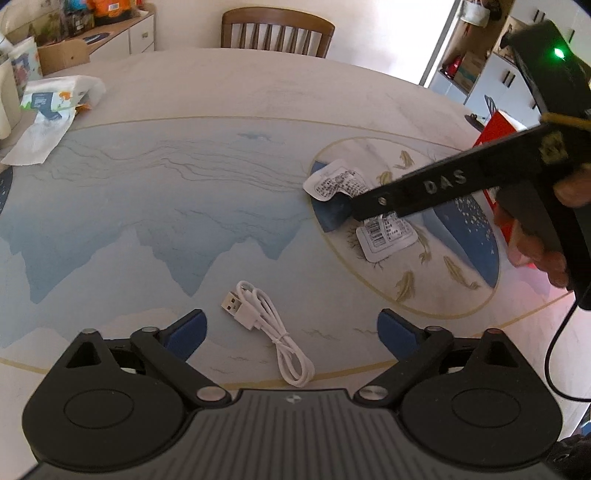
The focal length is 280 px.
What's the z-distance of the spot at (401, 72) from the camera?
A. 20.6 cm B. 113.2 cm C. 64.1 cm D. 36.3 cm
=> B. 113.2 cm
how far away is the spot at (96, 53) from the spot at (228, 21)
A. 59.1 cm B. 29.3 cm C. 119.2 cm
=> A. 59.1 cm
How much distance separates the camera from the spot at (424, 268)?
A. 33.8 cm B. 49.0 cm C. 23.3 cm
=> C. 23.3 cm
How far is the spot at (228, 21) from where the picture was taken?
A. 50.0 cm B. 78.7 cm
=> B. 78.7 cm
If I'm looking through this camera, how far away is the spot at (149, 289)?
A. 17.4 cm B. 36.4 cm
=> A. 17.4 cm
